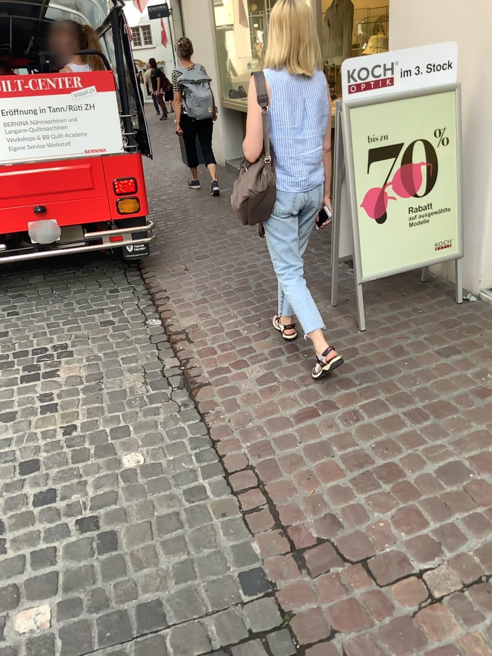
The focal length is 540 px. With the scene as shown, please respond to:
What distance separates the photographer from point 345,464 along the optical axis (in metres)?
2.07

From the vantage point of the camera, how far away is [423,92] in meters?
2.71

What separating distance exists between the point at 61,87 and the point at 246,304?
1.77 meters

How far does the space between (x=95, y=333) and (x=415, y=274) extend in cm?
202

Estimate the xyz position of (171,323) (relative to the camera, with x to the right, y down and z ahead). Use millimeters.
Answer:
(-443, 12, 3291)

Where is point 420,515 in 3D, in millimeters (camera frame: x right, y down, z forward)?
(584, 647, 1811)

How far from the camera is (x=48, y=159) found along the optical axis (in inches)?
137

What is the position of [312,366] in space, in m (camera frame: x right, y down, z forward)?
(0.33, 0.22, 2.64)

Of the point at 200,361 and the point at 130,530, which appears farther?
the point at 200,361

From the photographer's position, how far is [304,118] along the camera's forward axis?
7.48 feet

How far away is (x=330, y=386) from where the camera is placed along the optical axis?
2.51m

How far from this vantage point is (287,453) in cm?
217

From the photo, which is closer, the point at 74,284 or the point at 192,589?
the point at 192,589

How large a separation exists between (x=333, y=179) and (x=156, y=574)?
2.08m

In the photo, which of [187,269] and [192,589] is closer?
[192,589]

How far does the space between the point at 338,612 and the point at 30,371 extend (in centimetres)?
199

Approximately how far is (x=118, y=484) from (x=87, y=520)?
0.19 metres

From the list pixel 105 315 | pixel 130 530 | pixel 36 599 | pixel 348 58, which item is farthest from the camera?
pixel 105 315

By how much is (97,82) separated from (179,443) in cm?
243

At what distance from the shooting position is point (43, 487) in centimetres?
208

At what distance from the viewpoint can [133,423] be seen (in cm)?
243

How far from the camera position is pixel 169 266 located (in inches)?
161

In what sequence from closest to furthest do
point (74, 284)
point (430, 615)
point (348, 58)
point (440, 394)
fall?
point (430, 615) < point (440, 394) < point (348, 58) < point (74, 284)
